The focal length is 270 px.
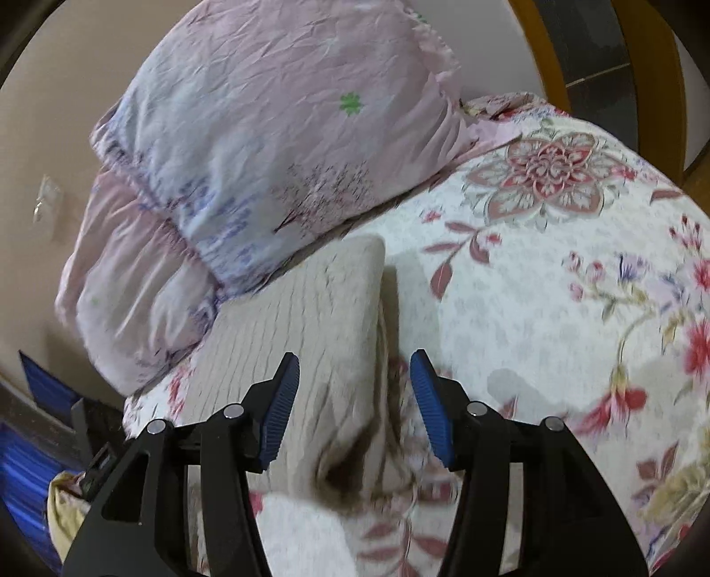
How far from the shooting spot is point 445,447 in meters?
0.07

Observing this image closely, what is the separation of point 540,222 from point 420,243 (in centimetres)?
11.8

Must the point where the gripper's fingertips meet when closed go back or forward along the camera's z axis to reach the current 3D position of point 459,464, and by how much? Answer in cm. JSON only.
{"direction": "back", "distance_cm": 6.6}

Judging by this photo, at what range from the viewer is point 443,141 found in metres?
0.27

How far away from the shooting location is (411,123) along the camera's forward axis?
0.25 meters

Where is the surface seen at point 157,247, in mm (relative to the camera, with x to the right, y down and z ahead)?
(-308, -66, 342)

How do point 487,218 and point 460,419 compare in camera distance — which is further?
point 487,218

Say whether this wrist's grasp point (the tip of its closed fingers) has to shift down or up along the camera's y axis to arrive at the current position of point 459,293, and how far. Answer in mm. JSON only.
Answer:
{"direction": "up", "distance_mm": 34}

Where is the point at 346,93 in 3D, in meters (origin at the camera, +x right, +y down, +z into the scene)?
(-0.008, -0.199, 0.225)

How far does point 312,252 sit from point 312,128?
0.17 meters

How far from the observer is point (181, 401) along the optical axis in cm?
33.6

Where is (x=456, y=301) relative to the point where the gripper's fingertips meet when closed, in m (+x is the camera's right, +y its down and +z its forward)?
(0.077, -0.028, 0.071)

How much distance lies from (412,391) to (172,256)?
388 millimetres

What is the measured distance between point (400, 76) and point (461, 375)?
0.28 metres

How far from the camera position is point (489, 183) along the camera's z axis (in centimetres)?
24.6

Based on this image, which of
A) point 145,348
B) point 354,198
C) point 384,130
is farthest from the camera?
point 145,348

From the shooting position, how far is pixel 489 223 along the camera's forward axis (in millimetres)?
220

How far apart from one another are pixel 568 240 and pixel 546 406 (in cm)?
12.4

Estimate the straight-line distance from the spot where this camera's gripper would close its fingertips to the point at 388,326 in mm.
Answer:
100

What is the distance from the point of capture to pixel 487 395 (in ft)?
0.48

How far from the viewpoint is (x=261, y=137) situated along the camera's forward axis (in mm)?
250

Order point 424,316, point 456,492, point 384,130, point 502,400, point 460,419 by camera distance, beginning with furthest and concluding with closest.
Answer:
point 384,130, point 424,316, point 502,400, point 456,492, point 460,419

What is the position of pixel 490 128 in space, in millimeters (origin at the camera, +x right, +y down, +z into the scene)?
(180, -213, 284)

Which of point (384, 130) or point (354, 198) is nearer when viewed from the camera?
point (384, 130)

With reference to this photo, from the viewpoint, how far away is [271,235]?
1.077ft

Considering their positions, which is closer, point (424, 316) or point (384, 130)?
point (424, 316)

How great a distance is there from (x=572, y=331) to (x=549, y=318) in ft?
0.07
